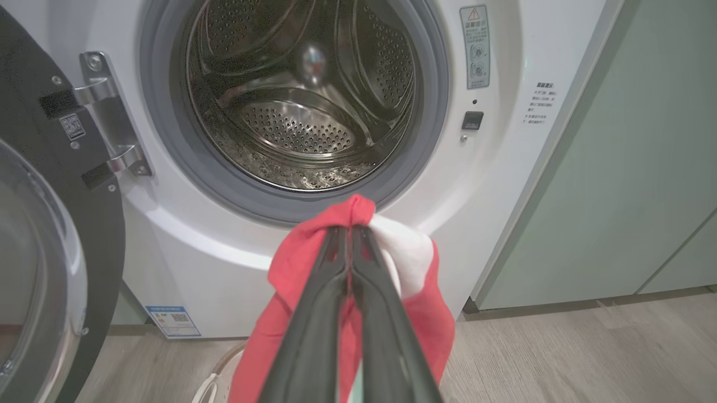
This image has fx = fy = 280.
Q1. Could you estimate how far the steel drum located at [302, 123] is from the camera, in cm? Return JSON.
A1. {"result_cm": 70.2}

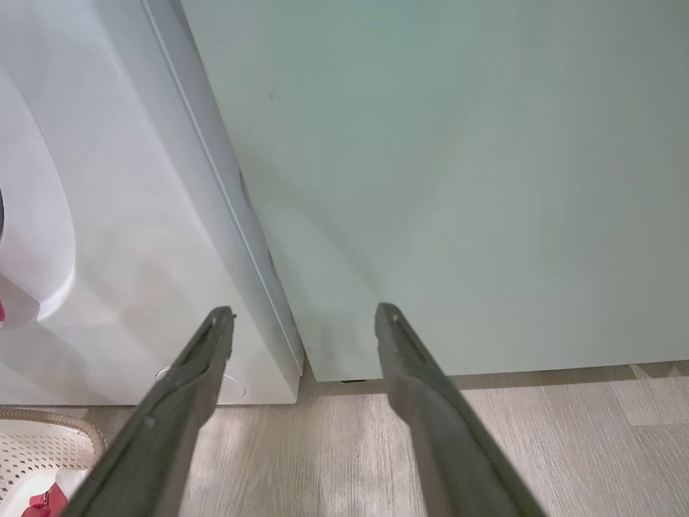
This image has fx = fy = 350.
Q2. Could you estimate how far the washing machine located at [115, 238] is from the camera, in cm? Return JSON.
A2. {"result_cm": 24.4}

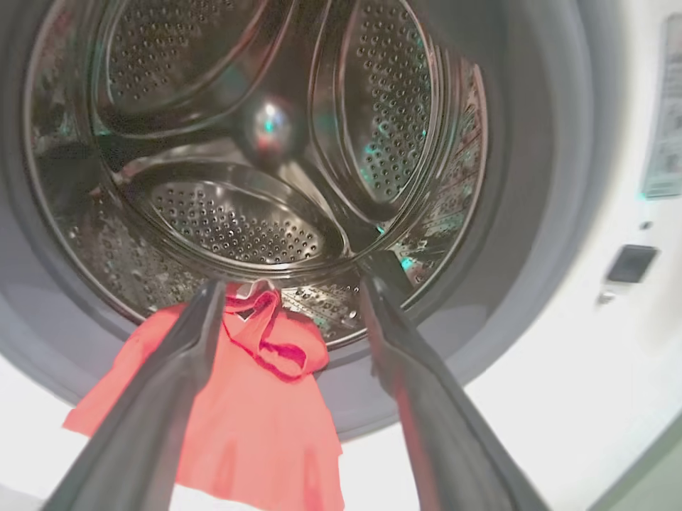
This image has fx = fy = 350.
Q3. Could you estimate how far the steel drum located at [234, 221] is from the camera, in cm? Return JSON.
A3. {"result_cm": 54.8}

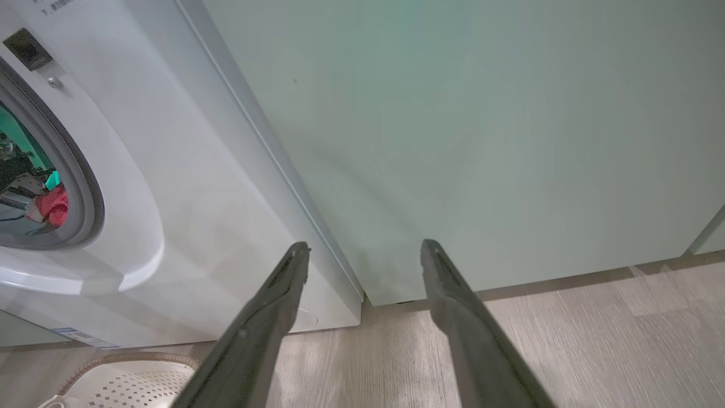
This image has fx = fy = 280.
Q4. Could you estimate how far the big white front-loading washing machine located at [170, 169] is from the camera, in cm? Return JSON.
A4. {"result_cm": 22.1}

